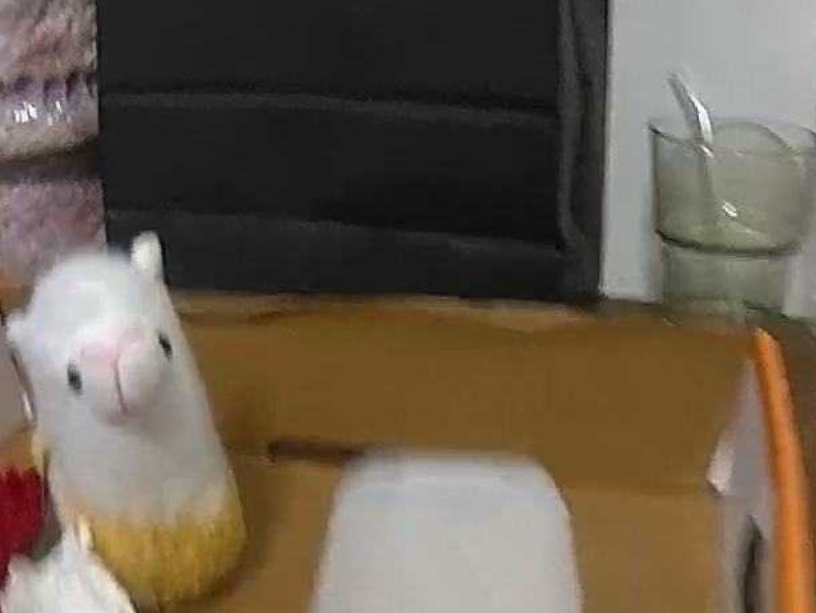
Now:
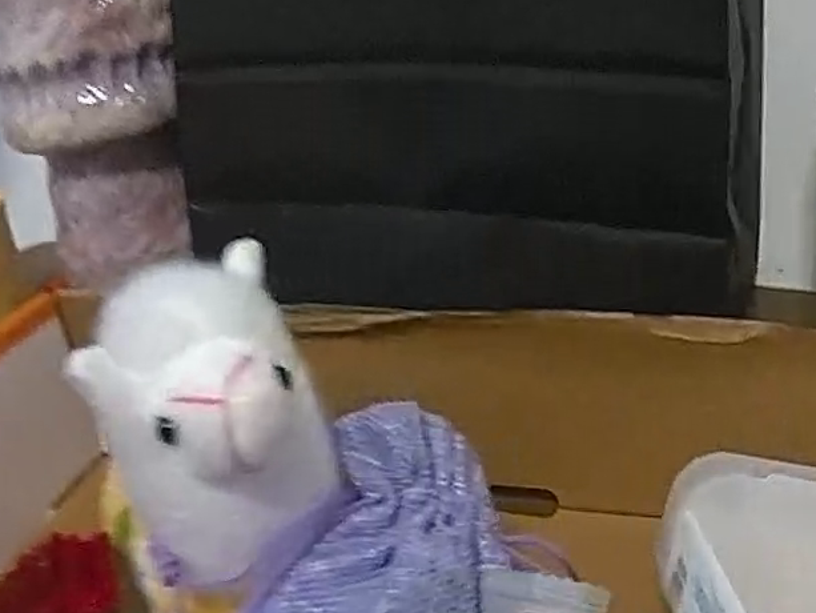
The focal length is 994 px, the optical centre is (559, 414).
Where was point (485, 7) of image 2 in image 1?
[362, 49]
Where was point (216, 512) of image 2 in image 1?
[109, 444]
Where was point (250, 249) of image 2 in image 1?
[151, 241]
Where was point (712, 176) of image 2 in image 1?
[547, 196]
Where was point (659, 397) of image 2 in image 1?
[485, 376]
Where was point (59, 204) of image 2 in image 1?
out of view
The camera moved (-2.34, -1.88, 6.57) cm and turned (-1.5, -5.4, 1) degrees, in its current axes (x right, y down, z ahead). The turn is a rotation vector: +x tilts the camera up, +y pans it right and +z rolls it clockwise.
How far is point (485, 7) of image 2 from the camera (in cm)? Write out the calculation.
In image 1: (362, 49)
Lens distortion: too large to triangulate
Estimated depth ≈ 35.8 cm
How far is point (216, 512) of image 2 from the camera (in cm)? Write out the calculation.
In image 1: (109, 444)
Lens distortion: too large to triangulate
Estimated depth ≈ 20.5 cm
